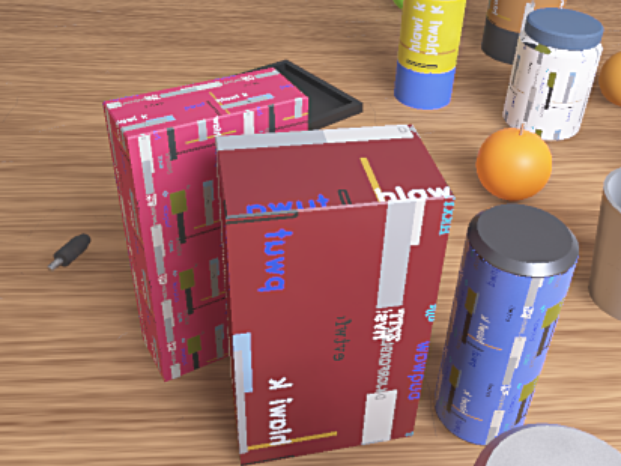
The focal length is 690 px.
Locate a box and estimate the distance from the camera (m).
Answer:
(187, 202), 0.348 m

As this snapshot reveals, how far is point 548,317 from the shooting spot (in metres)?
0.320

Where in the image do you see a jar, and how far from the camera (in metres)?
(554,72), 0.594 metres

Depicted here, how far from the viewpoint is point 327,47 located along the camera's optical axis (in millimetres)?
798

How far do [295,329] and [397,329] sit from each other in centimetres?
5.0

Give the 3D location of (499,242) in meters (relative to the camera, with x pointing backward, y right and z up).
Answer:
(-0.311, 0.087, -0.005)

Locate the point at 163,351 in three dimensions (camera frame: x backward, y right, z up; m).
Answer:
(-0.400, -0.082, -0.066)

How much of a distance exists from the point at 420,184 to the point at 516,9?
537 millimetres

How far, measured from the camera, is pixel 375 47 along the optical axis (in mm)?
803

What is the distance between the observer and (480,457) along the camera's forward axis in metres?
0.242

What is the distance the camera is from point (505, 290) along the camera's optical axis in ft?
1.012

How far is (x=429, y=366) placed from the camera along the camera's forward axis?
0.427 meters

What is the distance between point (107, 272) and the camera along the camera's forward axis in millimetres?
490

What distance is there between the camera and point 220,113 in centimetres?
33.1
